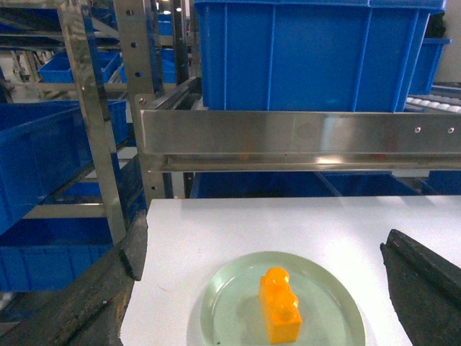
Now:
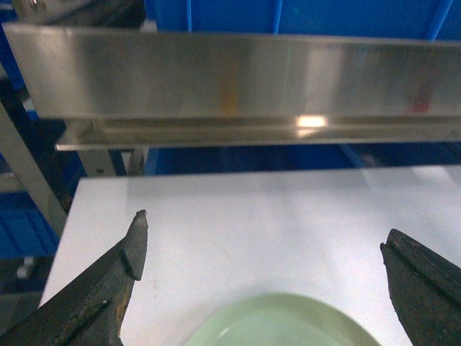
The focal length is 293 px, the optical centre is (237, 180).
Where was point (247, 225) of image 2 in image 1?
[257, 224]
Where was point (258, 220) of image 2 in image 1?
[265, 222]
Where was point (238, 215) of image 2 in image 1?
[252, 219]
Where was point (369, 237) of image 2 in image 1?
[340, 233]
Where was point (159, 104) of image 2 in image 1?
[207, 147]
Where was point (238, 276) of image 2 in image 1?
[250, 249]
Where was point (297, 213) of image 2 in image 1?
[291, 219]
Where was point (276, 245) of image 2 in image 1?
[276, 235]
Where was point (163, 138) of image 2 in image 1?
[207, 167]
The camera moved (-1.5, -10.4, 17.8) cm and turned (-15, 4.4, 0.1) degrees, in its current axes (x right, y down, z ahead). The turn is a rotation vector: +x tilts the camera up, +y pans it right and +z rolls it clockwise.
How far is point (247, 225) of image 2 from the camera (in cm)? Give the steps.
Same point in image 1: (257, 224)
Lens distortion: small
Corrected for the turn = (257, 224) rotated by (15, -4.4, -0.1) degrees = (234, 147)
Disparity in y = 147 - 225 = -78 px
Pixels from centre = 147 - 180 = -33 px
Depth = (focal length * move down - pixels from centre * move ahead) / disparity = (293 * (-10.4) - (-33) * 17.8) / (-78) = (-3047.2 - (-587.4)) / (-78) = -2459.8 / (-78) = 31.5 cm
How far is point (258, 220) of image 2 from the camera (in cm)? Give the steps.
Same point in image 1: (265, 222)
Lens distortion: small
Corrected for the turn = (265, 222) rotated by (15, -4.4, -0.1) degrees = (242, 145)
Disparity in y = 145 - 220 = -75 px
Pixels from centre = 145 - 180 = -35 px
Depth = (focal length * move down - pixels from centre * move ahead) / disparity = (293 * (-10.4) - (-35) * 17.8) / (-75) = (-3047.2 - (-623)) / (-75) = -2424.2 / (-75) = 32.3 cm
